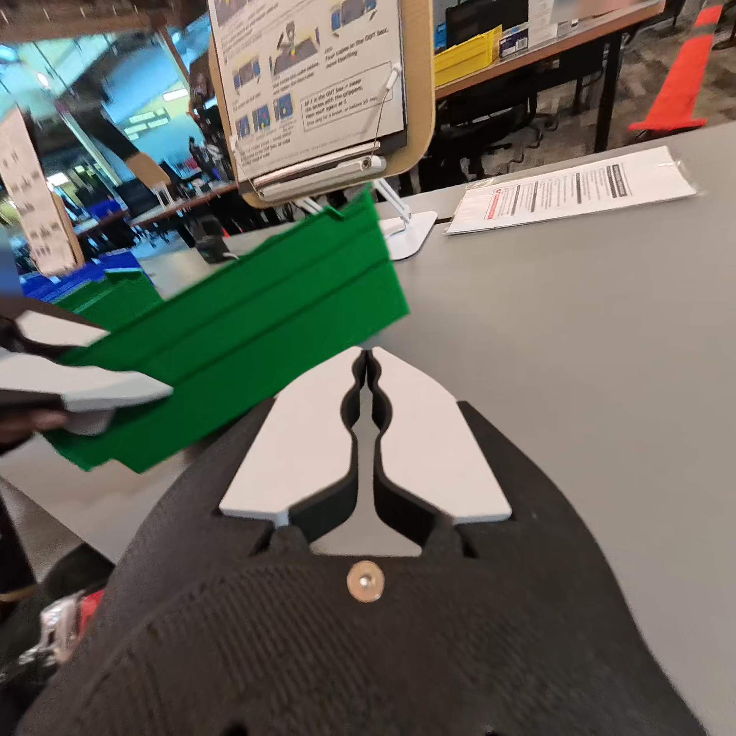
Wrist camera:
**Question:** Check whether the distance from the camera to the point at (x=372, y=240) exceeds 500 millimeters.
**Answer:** No

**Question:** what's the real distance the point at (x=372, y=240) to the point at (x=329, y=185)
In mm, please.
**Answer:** That's roughly 264 millimeters.

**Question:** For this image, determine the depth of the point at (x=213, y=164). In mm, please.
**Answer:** Approximately 2120 millimeters.

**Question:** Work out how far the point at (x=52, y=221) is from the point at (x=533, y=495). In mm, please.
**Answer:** That's roughly 1501 millimeters.

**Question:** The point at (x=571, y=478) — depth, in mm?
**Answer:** I'd estimate 192 millimeters.

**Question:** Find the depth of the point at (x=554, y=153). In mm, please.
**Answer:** Looks like 2473 millimeters.

